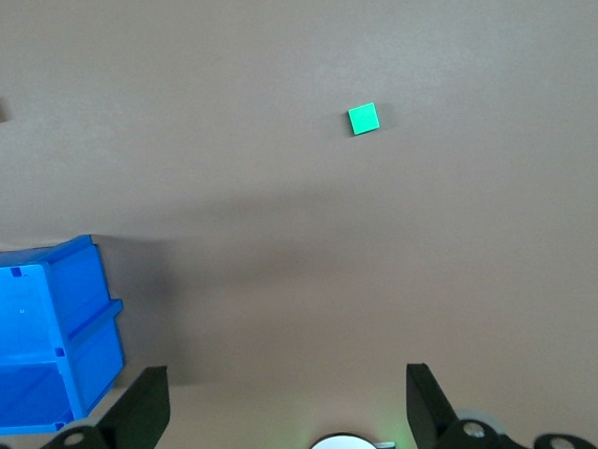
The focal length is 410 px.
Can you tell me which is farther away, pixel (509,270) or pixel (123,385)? Pixel (123,385)
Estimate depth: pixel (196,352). 0.703 m
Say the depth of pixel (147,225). 0.654 m
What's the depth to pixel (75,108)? 0.619 m
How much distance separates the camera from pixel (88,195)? 0.651 m
